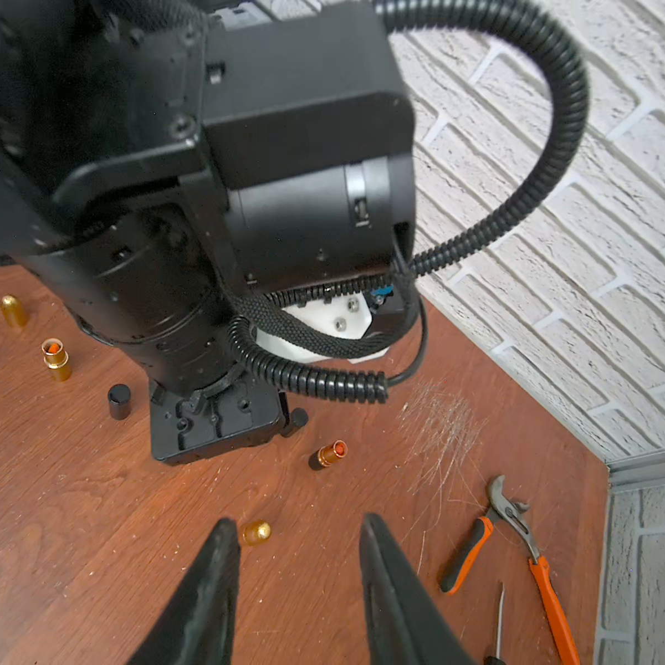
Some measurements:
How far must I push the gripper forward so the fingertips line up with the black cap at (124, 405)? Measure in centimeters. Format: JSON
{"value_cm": 23.0}

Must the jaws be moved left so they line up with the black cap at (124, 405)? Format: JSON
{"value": true}

